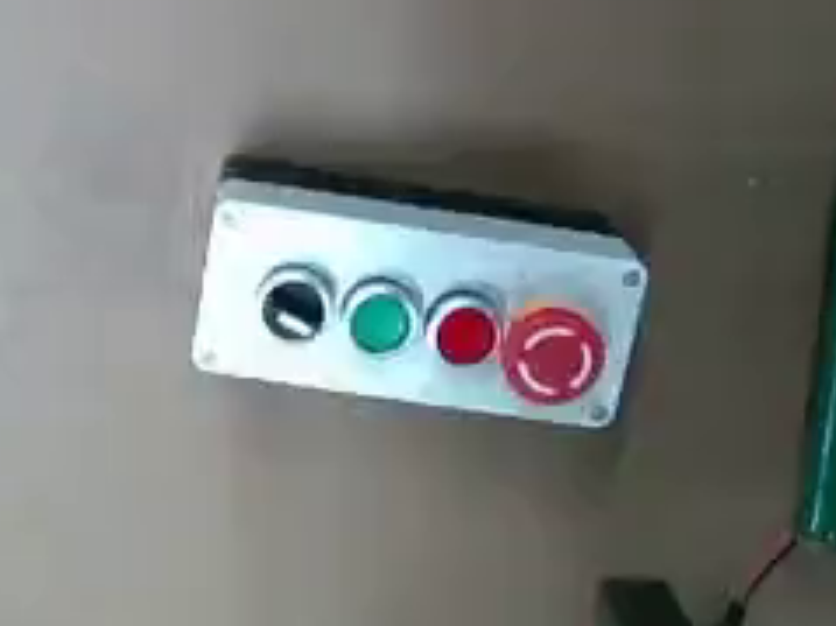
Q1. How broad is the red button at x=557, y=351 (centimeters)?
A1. 3.7 centimeters

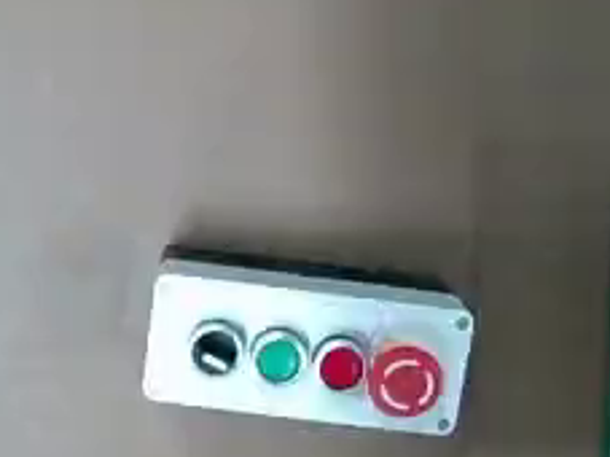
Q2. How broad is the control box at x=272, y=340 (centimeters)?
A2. 7.9 centimeters

